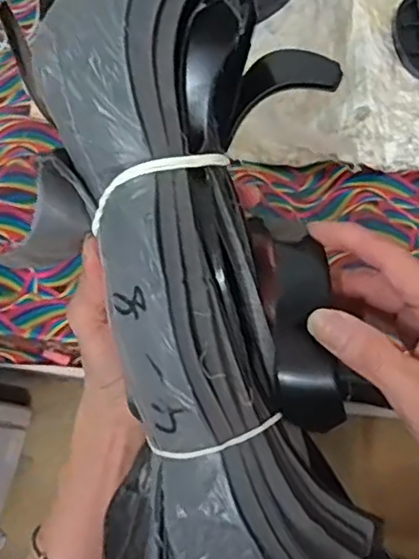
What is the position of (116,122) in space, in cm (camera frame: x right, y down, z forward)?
(-4.0, -7.0, 27.2)

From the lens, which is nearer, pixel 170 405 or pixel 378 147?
pixel 170 405

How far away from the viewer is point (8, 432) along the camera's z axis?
103.8 centimetres

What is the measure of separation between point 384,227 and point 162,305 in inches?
11.18

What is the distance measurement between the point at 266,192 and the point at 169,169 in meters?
0.247

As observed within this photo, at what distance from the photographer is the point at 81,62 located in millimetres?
270

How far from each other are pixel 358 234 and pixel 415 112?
26.1cm

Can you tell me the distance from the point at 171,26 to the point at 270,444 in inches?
7.58

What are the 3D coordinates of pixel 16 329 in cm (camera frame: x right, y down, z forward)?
(-14.9, 3.7, 50.6)

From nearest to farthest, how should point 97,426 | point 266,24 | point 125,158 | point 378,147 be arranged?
point 125,158
point 97,426
point 378,147
point 266,24

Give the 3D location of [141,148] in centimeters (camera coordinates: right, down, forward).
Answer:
(-3.0, -5.9, 27.5)

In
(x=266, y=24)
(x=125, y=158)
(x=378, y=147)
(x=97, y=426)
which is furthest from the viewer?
(x=266, y=24)

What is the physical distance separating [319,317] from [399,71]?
12.81 inches

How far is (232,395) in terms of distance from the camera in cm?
28.2

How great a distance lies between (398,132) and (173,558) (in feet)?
1.237

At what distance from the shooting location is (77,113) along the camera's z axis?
0.915 ft

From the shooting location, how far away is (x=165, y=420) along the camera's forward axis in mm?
291

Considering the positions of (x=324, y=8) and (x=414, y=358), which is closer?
(x=414, y=358)

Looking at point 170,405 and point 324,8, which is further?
point 324,8

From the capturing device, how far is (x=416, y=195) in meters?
0.500

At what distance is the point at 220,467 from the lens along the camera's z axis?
0.286m

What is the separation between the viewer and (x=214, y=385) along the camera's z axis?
27.7cm

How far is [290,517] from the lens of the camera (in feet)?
0.919
